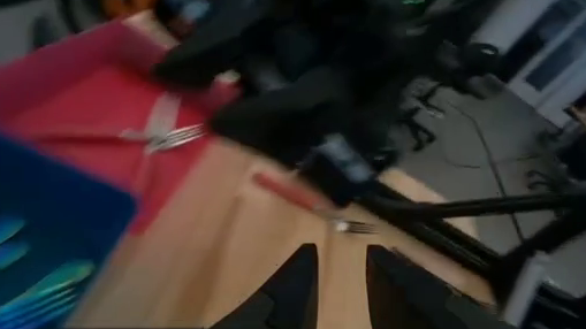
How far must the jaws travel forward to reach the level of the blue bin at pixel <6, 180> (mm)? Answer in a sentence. Looking down the gripper's axis, the fingertips are behind the blue bin at pixel <6, 180> by 203 mm.
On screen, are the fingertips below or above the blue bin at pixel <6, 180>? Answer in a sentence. In the image, the fingertips are below the blue bin at pixel <6, 180>.
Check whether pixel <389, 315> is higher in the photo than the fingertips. No.
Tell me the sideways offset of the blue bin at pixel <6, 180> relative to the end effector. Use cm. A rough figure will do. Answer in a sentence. Laterally, the blue bin at pixel <6, 180> lies away from the gripper tips by 27 cm to the left.
